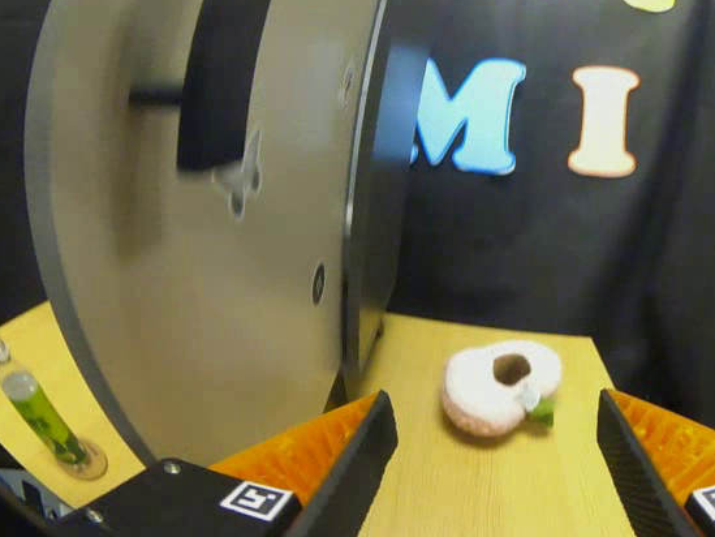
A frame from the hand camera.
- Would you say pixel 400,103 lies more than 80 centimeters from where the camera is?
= No.
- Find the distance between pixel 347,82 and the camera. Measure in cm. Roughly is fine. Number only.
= 31
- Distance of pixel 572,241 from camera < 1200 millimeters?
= Yes.
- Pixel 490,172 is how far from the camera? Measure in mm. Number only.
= 773
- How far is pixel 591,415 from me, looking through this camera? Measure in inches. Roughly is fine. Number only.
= 20
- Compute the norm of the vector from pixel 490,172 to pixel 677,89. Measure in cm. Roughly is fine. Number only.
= 51
